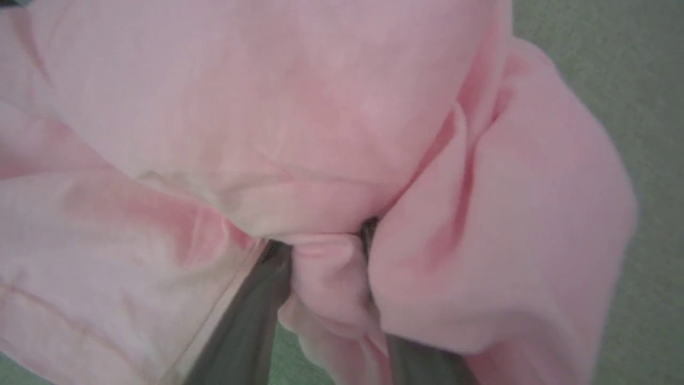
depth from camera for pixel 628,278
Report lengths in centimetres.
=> Somewhere near 12.2 centimetres.
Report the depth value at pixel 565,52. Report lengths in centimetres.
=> Roughly 14.7 centimetres.
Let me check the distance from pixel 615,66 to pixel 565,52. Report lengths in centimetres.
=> Approximately 3.5 centimetres.
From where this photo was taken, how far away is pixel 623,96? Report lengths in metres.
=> 0.146 metres, roughly.
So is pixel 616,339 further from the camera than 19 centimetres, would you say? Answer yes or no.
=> no
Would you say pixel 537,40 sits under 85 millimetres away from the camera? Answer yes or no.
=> no
